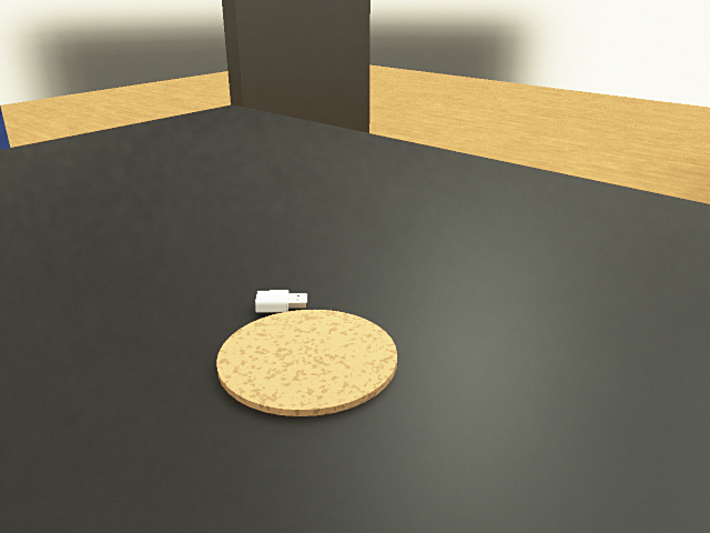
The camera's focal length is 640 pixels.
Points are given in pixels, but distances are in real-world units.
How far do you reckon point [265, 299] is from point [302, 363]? Approximately 72 millimetres.
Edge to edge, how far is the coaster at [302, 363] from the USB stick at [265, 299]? Approximately 4 millimetres.
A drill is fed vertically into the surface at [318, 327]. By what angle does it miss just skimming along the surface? Approximately 90 degrees.
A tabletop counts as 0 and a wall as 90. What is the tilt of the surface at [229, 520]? Approximately 0 degrees.
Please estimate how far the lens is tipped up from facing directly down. Approximately 65 degrees.
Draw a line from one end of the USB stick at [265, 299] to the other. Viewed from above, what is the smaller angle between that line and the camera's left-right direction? Approximately 2 degrees.
